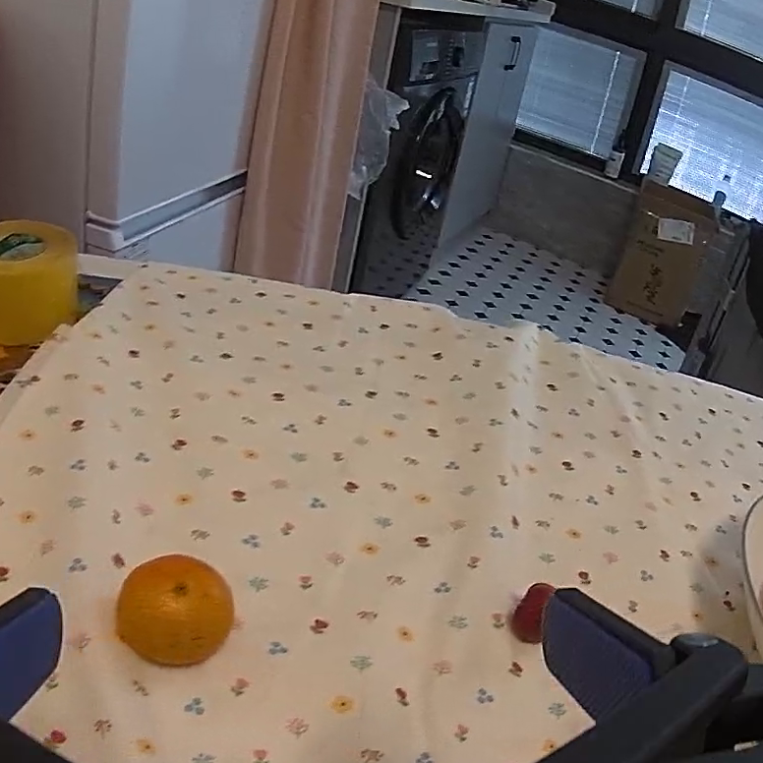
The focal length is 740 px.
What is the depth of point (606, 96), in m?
2.46
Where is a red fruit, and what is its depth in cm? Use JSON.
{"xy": [522, 622], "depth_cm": 29.6}
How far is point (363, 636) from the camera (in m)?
0.29
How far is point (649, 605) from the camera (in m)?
0.33
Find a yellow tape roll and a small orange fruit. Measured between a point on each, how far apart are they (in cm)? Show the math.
Yellow tape roll: at (15, 271), depth ≈ 39.9 cm
Small orange fruit: at (173, 605), depth ≈ 25.1 cm
Gap across the image ≈ 19.6 cm
Depth gap = 39.9 - 25.1 = 14.8 cm
Straight-line distance = √(gap across the image² + depth gap²) = √(19.6² + 14.8²) = 24.6 cm
